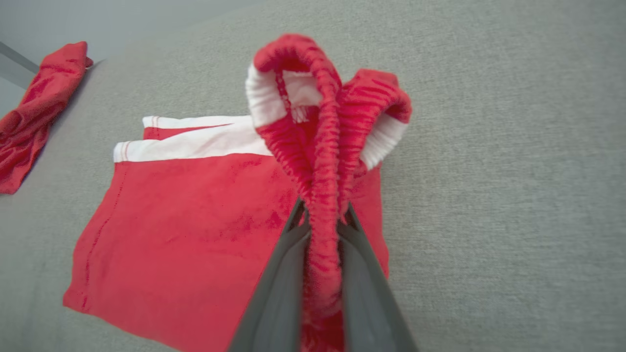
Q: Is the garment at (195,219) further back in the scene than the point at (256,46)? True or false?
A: false
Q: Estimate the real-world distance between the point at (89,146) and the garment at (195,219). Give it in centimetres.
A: I get 22.3 cm.
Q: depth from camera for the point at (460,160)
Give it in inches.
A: 5.9 in.
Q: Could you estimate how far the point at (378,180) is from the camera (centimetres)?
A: About 16.0 cm.
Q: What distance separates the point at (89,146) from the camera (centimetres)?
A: It's roughly 28.7 cm from the lens.
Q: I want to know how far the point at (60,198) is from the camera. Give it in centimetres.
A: Estimated at 27.0 cm.
